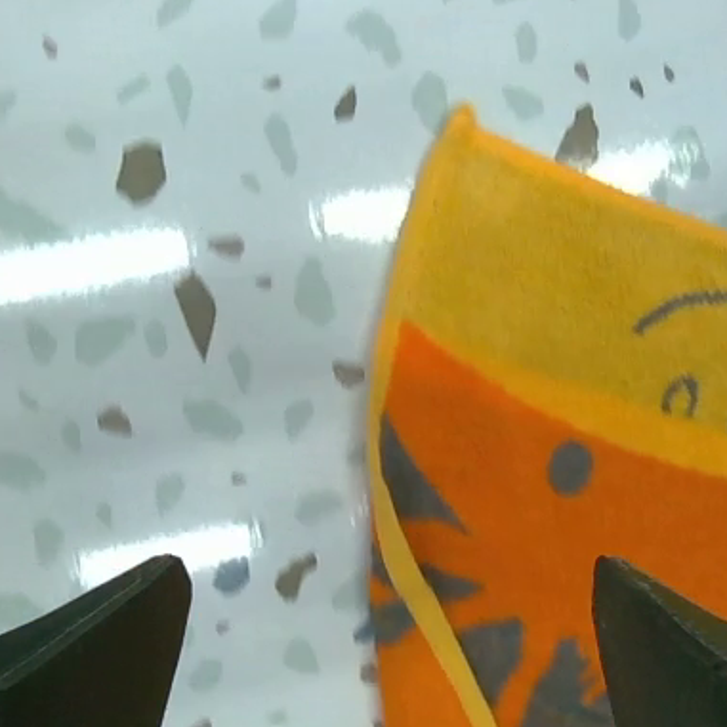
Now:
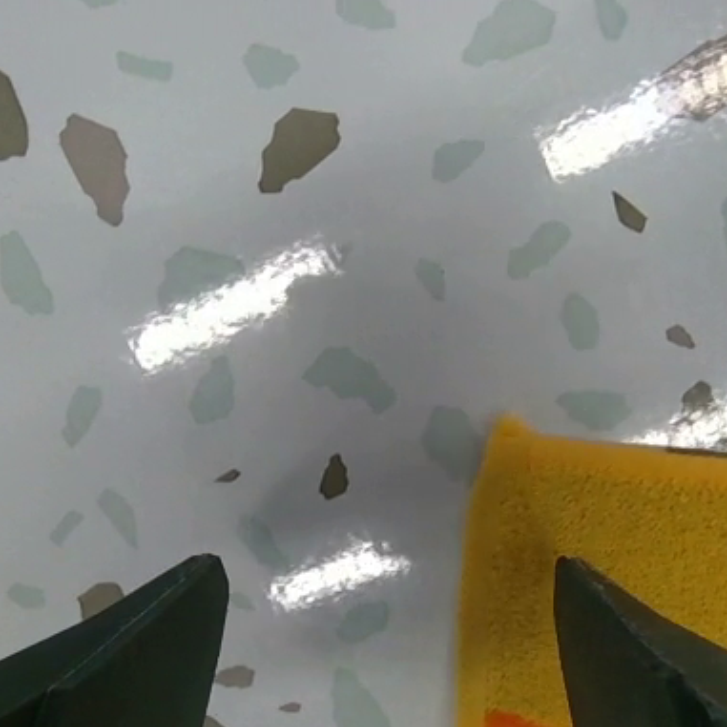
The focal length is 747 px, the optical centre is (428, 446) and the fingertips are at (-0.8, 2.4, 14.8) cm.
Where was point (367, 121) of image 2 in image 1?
out of view
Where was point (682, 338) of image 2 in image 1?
[583, 72]
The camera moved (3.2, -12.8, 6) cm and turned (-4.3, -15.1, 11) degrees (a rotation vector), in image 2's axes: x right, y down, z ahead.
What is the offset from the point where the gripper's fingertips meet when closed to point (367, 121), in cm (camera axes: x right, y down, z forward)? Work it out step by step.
In image 1: out of view, so can't triangulate
Depth by eye: about 14.0 cm
Right of the camera = (x - centre x) * depth / focal length = (367 - 428) * 14.0 / 747 = -1.1 cm
Down from the camera = (y - centre y) * depth / focal length = (121 - 446) * 14.0 / 747 = -6.1 cm
From the fingertips = (right, down, depth) - fingertips = (-1.1, -6.1, 14.0) - (-0.8, 2.4, 14.8) = (-0.3, -8.5, -0.8) cm
Would closing now pinch that exact spot? no
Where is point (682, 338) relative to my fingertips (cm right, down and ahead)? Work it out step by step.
In image 1: (583, 72)
Lens distortion: small
With the camera's turn undone = (583, 72) rotated by (4.3, 15.1, -11) degrees = (723, -83)
Disparity in y = -83 - 338 = -421 px
Pixels from centre = -83 - 446 = -529 px
Depth = (focal length * move down - pixels from centre * move ahead) / disparity = (747 * (-12.8) - (-529) * 6) / (-421) = (-9561.6 - (-3174)) / (-421) = -6387.6 / (-421) = 15.2 cm
Right of the camera = (x - centre x) * depth / focal length = (682 - 428) * 15.2 / 747 = 5.2 cm
Down from the camera = (y - centre y) * depth / focal length = (338 - 446) * 15.2 / 747 = -2.2 cm
From the fingertips = (right, down, depth) - fingertips = (5.2, -2.2, 15.2) - (-0.8, 2.4, 14.8) = (6.0, -4.6, 0.4) cm
Would closing now pinch that exact spot? no
